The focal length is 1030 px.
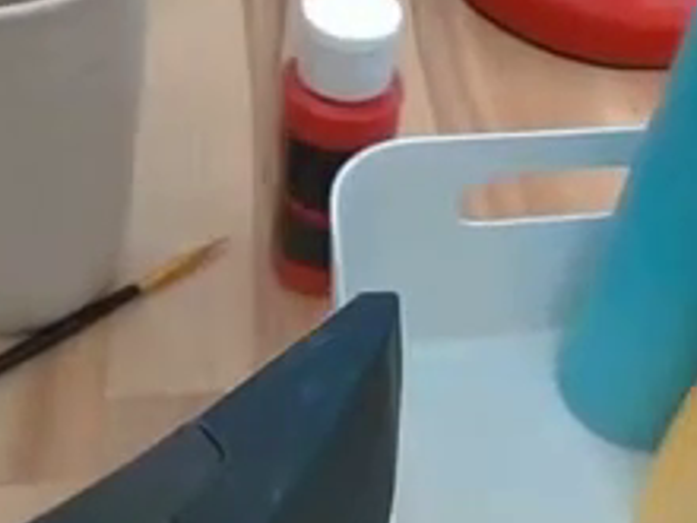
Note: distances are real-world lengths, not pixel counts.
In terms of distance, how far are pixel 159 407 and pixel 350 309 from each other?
0.21 m

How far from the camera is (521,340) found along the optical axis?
1.053 ft

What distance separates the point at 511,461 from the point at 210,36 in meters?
0.21

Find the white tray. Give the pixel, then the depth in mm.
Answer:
[489,309], 311 mm

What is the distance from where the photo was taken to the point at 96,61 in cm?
24.1

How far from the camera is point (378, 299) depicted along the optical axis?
0.10m

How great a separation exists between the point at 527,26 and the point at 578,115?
0.165 ft

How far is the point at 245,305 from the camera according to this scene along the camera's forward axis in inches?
12.85

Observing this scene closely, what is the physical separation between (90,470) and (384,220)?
102mm

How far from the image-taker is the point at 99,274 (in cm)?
31.2

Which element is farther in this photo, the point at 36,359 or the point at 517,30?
the point at 517,30

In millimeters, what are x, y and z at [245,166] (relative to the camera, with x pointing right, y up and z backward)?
(-35, 34, -367)

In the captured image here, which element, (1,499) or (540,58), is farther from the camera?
(540,58)

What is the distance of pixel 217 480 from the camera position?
6.9cm

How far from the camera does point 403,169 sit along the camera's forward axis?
265 mm

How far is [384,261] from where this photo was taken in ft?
0.94

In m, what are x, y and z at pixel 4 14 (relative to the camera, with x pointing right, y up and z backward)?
(-0.069, 0.051, -0.216)

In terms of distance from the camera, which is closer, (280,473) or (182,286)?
(280,473)
